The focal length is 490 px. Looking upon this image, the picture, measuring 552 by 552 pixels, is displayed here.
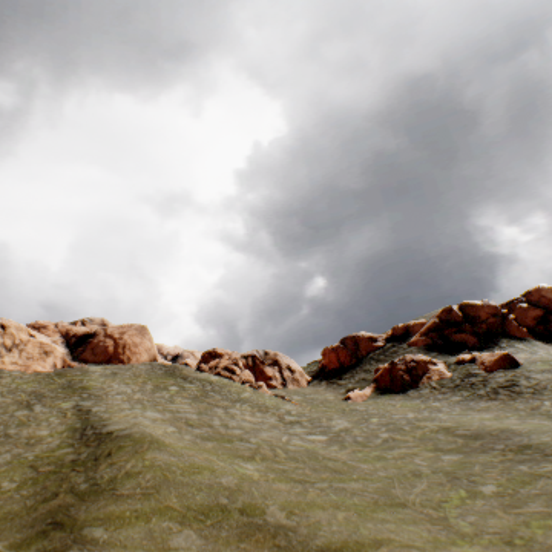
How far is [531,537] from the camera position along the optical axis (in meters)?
16.7

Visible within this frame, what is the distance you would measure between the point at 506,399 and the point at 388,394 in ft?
33.2

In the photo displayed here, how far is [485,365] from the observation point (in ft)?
144

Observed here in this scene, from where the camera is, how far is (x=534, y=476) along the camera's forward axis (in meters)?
21.9

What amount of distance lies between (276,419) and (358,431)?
5.77 metres

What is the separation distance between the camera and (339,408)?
4179cm

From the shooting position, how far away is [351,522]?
56.0 feet

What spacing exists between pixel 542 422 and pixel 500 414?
9.58ft

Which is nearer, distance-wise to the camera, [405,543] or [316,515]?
[405,543]

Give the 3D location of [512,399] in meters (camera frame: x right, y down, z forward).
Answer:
(16.50, 8.54, 38.11)

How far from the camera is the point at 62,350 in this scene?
52024mm

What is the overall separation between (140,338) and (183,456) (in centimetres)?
3569

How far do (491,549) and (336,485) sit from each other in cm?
656

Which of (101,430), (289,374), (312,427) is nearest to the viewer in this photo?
(101,430)

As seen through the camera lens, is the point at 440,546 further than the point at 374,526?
No

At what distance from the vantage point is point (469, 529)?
17405 mm

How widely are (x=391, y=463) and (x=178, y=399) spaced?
661 inches

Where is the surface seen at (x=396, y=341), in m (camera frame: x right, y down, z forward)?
(13.41, 7.23, 59.47)

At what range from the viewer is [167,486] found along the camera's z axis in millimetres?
18143

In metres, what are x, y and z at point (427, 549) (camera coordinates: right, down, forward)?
(4.09, 7.58, 15.22)

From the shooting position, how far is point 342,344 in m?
62.8

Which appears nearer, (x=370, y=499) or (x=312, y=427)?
(x=370, y=499)

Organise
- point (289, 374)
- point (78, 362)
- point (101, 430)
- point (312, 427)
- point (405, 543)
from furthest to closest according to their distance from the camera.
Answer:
point (289, 374), point (78, 362), point (312, 427), point (101, 430), point (405, 543)
